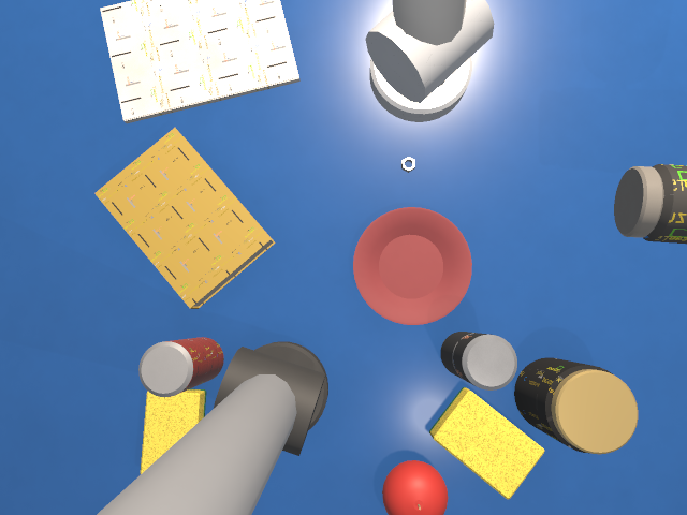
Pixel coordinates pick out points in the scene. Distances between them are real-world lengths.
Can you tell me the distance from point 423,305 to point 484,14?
1.065 feet

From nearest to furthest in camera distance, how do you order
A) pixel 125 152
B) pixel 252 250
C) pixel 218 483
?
1. pixel 218 483
2. pixel 252 250
3. pixel 125 152

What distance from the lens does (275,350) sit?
24.08 inches

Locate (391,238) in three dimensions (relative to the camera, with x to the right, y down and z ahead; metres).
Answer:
(0.058, -0.023, 0.654)

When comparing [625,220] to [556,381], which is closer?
[625,220]

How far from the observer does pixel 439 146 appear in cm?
67.2

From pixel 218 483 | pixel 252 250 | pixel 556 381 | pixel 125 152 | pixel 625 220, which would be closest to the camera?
pixel 218 483

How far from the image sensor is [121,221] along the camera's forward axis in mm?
633

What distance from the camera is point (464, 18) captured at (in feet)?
1.798

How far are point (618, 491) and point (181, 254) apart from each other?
57.9 cm

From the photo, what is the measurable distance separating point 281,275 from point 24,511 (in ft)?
1.341

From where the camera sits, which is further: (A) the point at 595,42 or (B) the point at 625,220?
(A) the point at 595,42

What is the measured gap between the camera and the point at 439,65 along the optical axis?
0.557m

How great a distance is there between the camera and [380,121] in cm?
67.7

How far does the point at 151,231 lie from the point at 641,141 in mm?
610

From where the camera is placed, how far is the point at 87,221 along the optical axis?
2.191ft

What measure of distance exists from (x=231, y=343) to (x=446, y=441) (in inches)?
10.80

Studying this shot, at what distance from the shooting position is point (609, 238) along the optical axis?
65.6cm

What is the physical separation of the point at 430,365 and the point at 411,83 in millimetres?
326

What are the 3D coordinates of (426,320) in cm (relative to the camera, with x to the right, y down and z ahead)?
(9.8, 7.4, 62.9)

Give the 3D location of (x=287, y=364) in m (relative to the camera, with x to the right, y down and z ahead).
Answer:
(-0.057, 0.107, 0.538)

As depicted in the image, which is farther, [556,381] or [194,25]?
[194,25]

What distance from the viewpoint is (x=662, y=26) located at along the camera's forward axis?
686mm
